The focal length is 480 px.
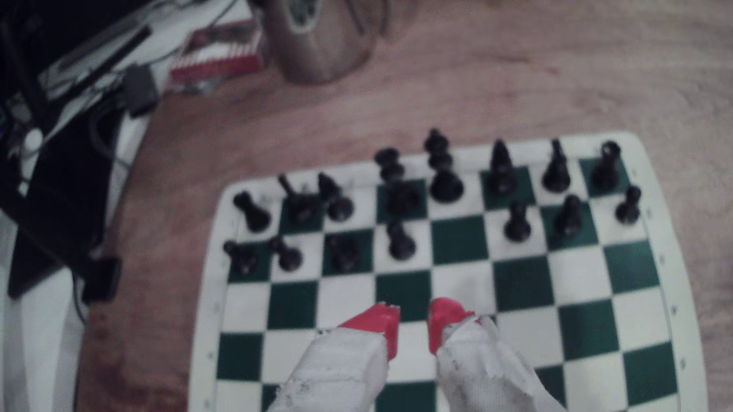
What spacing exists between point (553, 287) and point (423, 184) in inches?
4.23

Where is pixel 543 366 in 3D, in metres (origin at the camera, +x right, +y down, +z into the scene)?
(0.084, 0.080, 0.227)

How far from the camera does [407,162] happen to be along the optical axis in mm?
316

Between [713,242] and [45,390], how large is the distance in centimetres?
55.3

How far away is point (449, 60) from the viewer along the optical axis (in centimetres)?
37.5

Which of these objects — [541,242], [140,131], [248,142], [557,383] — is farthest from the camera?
[140,131]

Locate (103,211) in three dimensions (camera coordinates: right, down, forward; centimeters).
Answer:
(-27.1, -0.4, 37.7)

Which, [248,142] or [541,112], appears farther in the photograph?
[248,142]

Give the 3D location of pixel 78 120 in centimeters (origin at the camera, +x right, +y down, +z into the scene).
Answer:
(-41.1, -12.8, 48.6)

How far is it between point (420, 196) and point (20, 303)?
45.2 cm

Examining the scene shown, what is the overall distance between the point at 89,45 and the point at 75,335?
60.7 cm

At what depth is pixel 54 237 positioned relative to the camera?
0.960 feet

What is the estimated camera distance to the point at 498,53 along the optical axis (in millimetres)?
368

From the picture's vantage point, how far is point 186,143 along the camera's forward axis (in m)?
0.402

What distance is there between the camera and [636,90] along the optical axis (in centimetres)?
31.1

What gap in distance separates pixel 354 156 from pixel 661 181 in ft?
0.726

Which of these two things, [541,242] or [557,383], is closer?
[557,383]

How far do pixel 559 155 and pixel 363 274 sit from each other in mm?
141

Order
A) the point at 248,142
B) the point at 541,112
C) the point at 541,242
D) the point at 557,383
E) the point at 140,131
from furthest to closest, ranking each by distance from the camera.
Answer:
the point at 140,131
the point at 248,142
the point at 541,112
the point at 541,242
the point at 557,383

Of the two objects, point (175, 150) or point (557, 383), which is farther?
point (175, 150)

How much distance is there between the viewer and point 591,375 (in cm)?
21.7

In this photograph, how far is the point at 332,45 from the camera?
0.365 m

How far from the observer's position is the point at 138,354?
296 millimetres
